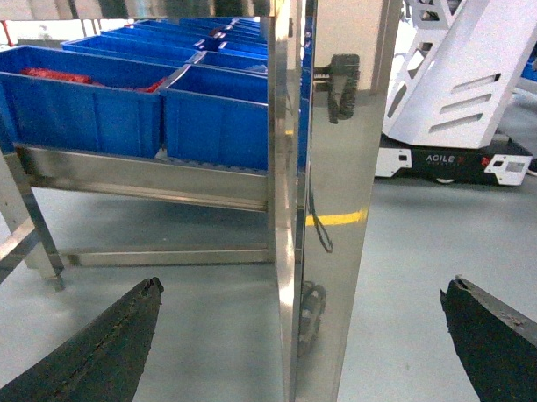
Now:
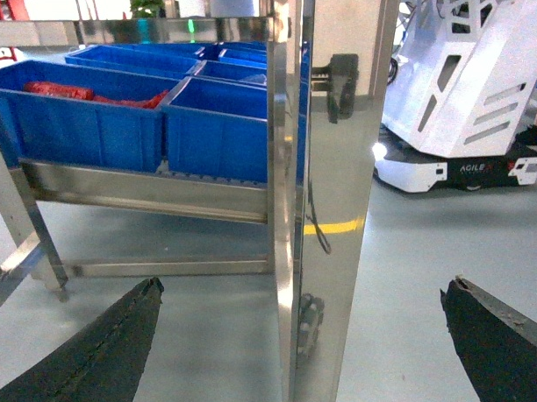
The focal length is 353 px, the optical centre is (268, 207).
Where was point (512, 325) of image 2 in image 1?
on the gripper
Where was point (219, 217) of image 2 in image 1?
[219, 205]
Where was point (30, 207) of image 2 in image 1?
[25, 193]
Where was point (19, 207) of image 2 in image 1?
[14, 193]
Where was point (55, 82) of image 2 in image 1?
[52, 69]
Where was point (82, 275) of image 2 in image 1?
[79, 264]
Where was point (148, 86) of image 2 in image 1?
[147, 73]
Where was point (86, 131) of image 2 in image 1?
[82, 116]
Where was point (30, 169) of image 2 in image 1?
[25, 154]
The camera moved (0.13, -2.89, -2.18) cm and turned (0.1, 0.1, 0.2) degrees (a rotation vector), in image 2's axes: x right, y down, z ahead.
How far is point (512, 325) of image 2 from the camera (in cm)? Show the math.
Same point in image 1: it moves with the camera, so can't triangulate
Estimated depth ≈ 7.6 cm
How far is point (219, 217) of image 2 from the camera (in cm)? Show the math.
Same point in image 1: (219, 205)
Lens distortion: small
Without the rotation = (219, 205) rotated by (-0.1, -0.1, -0.2) degrees = (218, 206)
Shift in y = 206 − 217 = -11 px
Pixels from centre = 206 − 207 = -1 px
Depth = (focal length × move down − pixels from centre × move ahead) / shift = (353 × (-2.89) − (-1) × (-2.18)) / (-11) = (-1020.17 − 2.18) / (-11) = -1022.35 / (-11) = 92.9 cm
